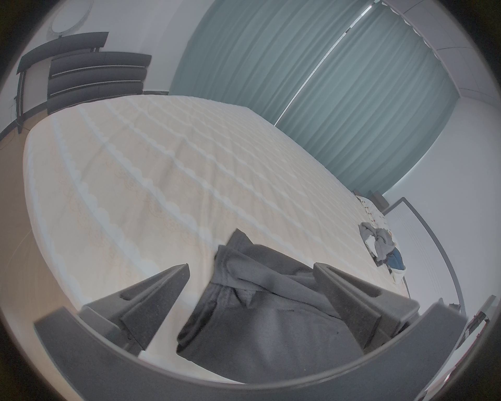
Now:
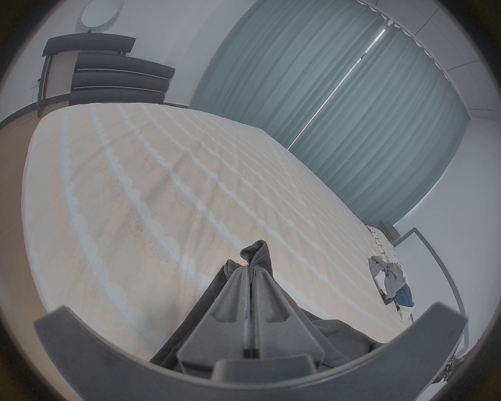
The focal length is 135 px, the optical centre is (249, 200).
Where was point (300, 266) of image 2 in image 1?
[296, 229]
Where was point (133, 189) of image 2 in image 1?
[144, 177]
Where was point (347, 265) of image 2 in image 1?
[338, 230]
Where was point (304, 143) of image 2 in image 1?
[291, 118]
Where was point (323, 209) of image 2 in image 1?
[314, 181]
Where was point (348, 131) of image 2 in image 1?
[335, 104]
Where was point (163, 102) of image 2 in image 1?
[143, 91]
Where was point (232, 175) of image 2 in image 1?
[228, 155]
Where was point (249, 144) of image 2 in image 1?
[238, 124]
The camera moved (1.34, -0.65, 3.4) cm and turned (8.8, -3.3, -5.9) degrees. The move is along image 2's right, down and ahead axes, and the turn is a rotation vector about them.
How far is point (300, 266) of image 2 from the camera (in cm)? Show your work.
Same point in image 1: (296, 229)
Lens distortion: too large to triangulate
Estimated depth: about 23.1 cm
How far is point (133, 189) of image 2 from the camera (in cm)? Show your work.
Same point in image 1: (144, 177)
Lens distortion: too large to triangulate
Estimated depth: about 14.8 cm
